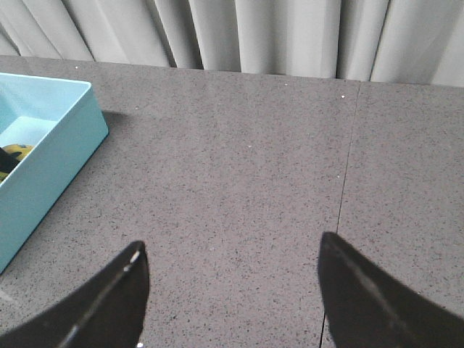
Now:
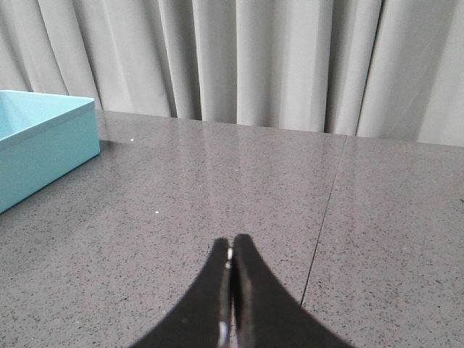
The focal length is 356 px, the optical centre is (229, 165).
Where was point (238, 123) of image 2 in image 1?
[243, 71]
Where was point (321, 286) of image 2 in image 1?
hidden
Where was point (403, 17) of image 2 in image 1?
out of view
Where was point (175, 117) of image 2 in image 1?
[174, 66]
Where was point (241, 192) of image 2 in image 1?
[258, 178]
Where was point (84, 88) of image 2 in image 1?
[69, 40]
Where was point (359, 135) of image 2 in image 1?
[374, 79]
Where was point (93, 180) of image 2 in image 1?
[111, 172]
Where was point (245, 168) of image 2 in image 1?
[258, 143]
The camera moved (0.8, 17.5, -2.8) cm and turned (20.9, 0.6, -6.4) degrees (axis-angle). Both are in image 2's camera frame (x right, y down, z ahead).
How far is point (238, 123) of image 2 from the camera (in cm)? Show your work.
Match in image 1: (243, 71)
Lens distortion: small
Without the rotation = (243, 71) rotated by (-20.9, -0.6, 6.4) degrees = (242, 205)
Disparity in y = 205 - 123 = 82 px
Pixels from centre = 205 - 165 = 40 px
Depth = (focal length * move down - pixels from centre * move ahead) / disparity = (356 * 17.5 - 40 * (-2.8)) / 82 = (6230 - (-112)) / 82 = 6342 / 82 = 77.3 cm
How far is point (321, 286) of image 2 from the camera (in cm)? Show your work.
Match in image 1: hidden, so can't triangulate
Depth ≈ 36.3 cm
